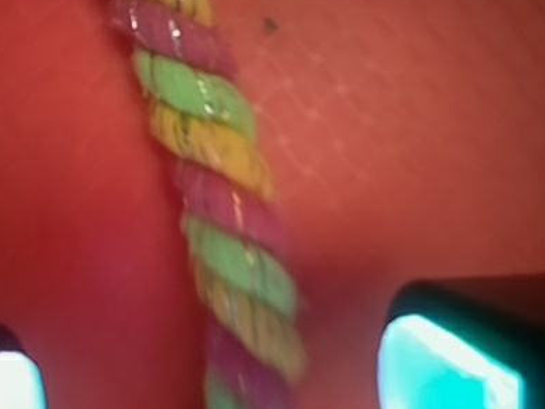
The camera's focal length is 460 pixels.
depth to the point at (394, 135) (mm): 102
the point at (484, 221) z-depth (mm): 109
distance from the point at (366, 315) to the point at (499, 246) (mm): 35
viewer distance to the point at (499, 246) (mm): 111
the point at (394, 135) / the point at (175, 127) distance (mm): 47
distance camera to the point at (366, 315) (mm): 106
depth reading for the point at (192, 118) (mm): 89
